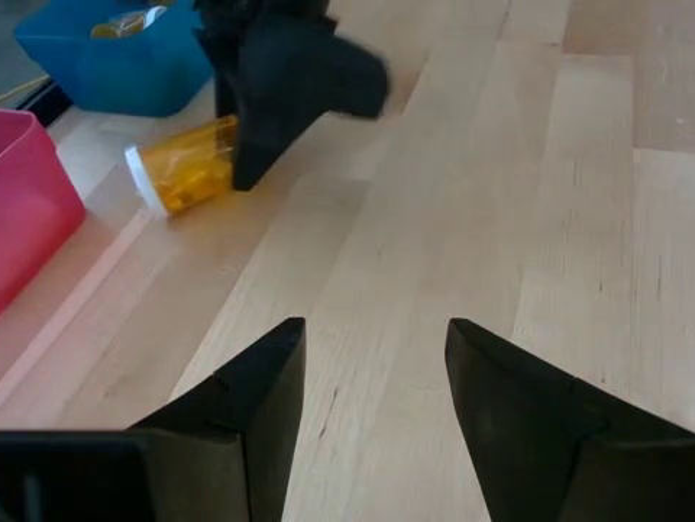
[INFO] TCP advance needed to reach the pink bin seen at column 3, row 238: 15.1 cm
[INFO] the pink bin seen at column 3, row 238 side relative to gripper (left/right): Left
